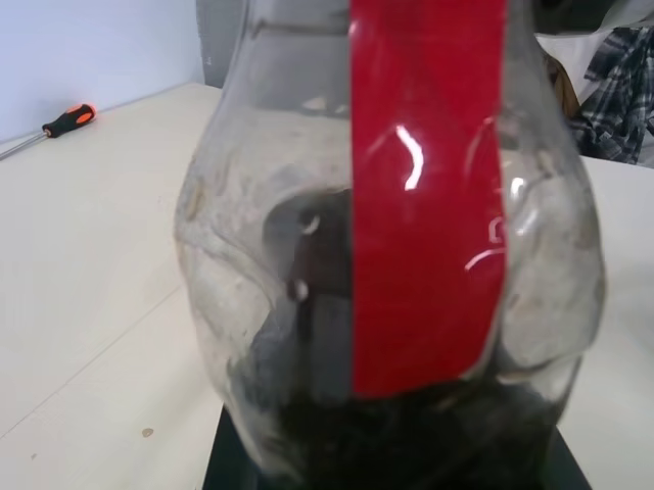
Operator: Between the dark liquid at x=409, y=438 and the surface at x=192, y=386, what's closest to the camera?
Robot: Looks like the dark liquid at x=409, y=438.
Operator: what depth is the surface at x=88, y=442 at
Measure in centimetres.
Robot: The camera is 21.2 cm from the surface at x=88, y=442.
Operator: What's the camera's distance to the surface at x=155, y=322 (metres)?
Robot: That's 0.282 m.
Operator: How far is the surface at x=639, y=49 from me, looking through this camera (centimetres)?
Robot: 99.0 cm.
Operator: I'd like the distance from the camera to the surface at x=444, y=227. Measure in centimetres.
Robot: Roughly 11.6 cm.
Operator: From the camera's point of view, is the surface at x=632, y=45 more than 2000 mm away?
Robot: nope
